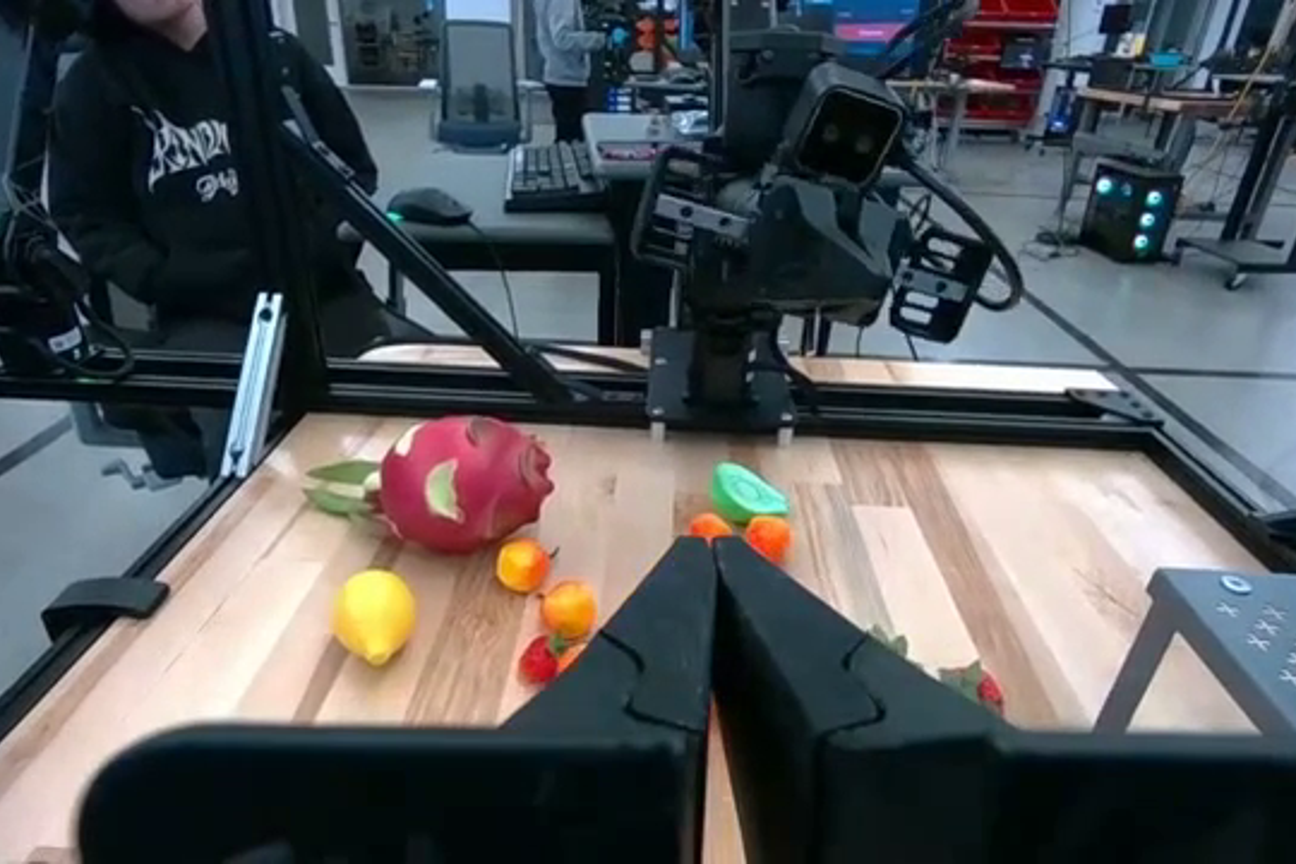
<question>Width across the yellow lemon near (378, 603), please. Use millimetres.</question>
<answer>43 mm</answer>
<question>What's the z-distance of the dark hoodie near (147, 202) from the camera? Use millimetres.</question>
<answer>1104 mm</answer>
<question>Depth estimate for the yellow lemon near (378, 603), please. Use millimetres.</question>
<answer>413 mm</answer>
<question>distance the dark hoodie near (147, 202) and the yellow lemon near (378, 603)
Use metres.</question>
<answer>0.983 m</answer>
